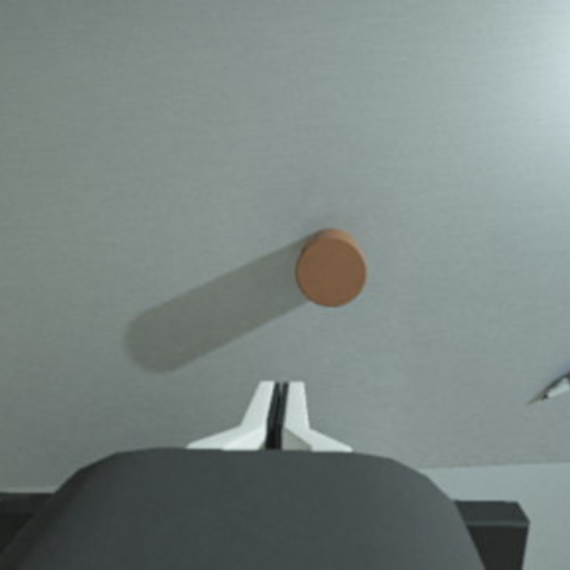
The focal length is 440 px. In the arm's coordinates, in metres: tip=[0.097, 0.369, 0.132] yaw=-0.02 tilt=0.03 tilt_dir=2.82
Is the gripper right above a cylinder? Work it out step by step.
Cylinder: pixel (331, 268)
Spot straight below the gripper: (307, 286)
Error right in the image ~ 0.015 m
Error up in the image ~ 0.022 m
Image right, in the arm's axes = (cos(yaw), sin(yaw)) = (cos(-0.02), sin(-0.02)) = (1.000, -0.020)
Image up, in the arm's axes = (-sin(yaw), cos(yaw)) = (0.020, 1.000)
Move = error right * image right + error up * image up = 0.015 * (1.000, -0.020) + 0.022 * (0.020, 1.000) = (0.015, 0.022) m
Target = tip + move = (0.097, 0.369) + (0.015, 0.022) = (0.112, 0.391) m
Distance to move = sqrt(0.015**2 + 0.022**2) = 0.027 m
Lined up (within 0.02 m)? 0.027 >= 0.02, so no
